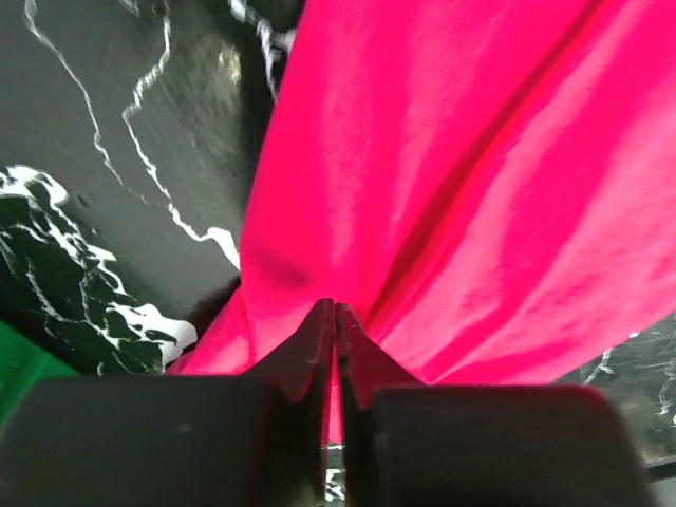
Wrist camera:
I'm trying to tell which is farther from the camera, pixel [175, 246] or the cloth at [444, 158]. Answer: pixel [175, 246]
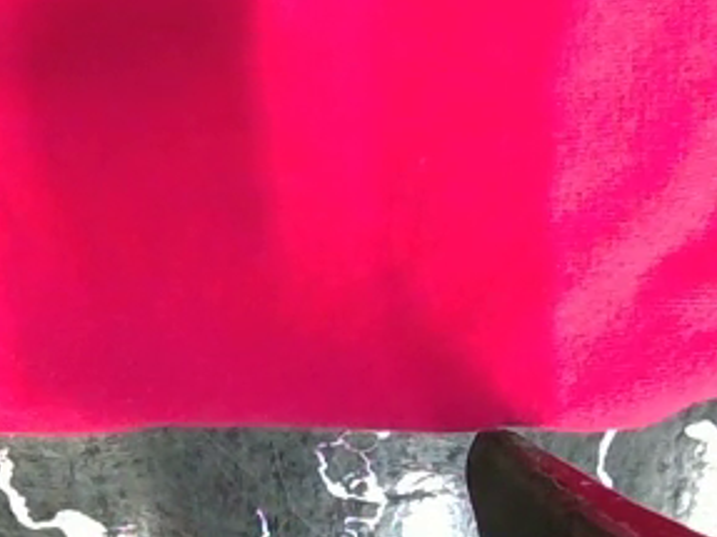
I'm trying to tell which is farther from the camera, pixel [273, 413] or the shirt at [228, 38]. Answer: pixel [273, 413]
